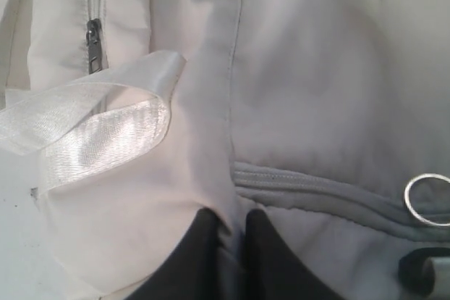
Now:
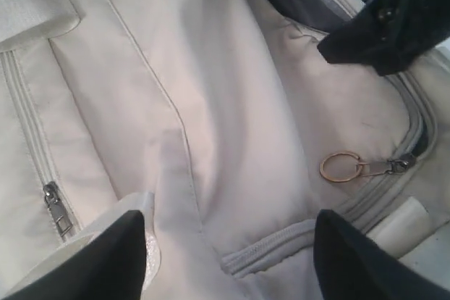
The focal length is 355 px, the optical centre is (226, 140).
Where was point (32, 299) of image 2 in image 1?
on the gripper
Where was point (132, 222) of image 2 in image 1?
on the gripper
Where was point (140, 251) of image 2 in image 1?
on the gripper
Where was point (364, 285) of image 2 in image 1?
on the gripper
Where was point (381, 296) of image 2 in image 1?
on the gripper
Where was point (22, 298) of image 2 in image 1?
on the gripper
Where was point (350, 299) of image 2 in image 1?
on the gripper
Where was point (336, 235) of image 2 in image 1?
on the gripper
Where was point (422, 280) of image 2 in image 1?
on the gripper
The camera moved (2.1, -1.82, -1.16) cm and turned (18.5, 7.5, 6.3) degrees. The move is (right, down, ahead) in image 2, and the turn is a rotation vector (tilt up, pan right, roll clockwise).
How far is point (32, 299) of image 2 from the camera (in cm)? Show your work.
Same point in image 1: it moves with the camera, so can't triangulate
Depth by eye ≈ 6.9 cm
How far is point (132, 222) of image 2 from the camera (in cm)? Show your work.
Same point in image 1: it moves with the camera, so can't triangulate
Depth by eye ≈ 10.6 cm
